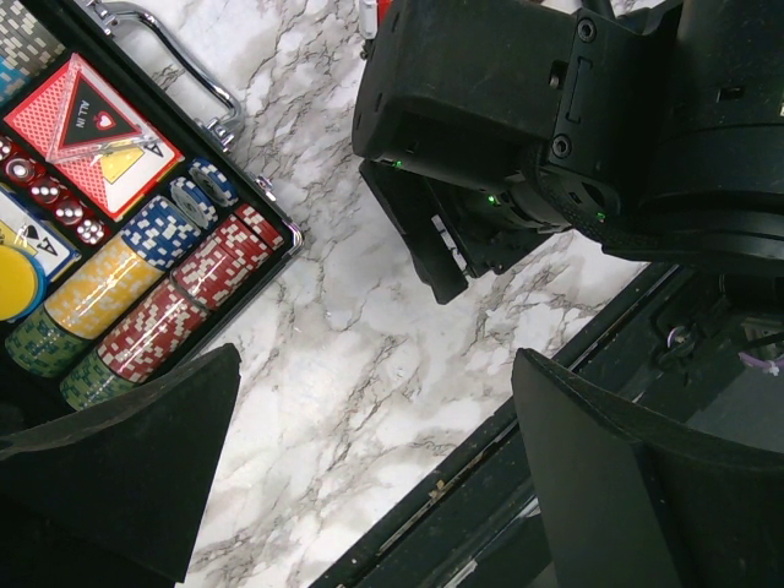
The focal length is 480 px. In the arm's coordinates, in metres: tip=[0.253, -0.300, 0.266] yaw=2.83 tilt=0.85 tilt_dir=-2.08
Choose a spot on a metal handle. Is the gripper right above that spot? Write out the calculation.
Metal handle: at (224, 129)
Where the gripper would land: (321, 308)
Offset right in the image: about -0.070 m
Offset up in the image: about 0.131 m
Image right, in the arm's axes = (cos(yaw), sin(yaw)) = (cos(2.83), sin(2.83)) = (-0.952, 0.307)
Image up, in the arm's axes = (-sin(yaw), cos(yaw)) = (-0.307, -0.952)
Move = offset right * image right + offset up * image up = -0.070 * (-0.952, 0.307) + 0.131 * (-0.307, -0.952) = (0.026, -0.146) m
Target = tip + move = (0.253, -0.300) + (0.026, -0.146) = (0.279, -0.446) m
Length of the move = sqrt(0.026^2 + (-0.146)^2) = 0.148 m
Lined up (within 0.02 m)? 0.148 >= 0.02, so no
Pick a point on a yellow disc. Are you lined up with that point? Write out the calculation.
Yellow disc: at (20, 278)
Where the gripper would land: (321, 308)
Offset right in the image: about -0.199 m
Offset up in the image: about 0.025 m
Image right, in the arm's axes = (cos(yaw), sin(yaw)) = (cos(2.83), sin(2.83)) = (-0.952, 0.307)
Image up, in the arm's axes = (-sin(yaw), cos(yaw)) = (-0.307, -0.952)
Move = offset right * image right + offset up * image up = -0.199 * (-0.952, 0.307) + 0.025 * (-0.307, -0.952) = (0.182, -0.085) m
Target = tip + move = (0.253, -0.300) + (0.182, -0.085) = (0.435, -0.385) m
Length of the move = sqrt(0.182^2 + (-0.085)^2) = 0.201 m
Lined up (within 0.02 m)? 0.201 >= 0.02, so no
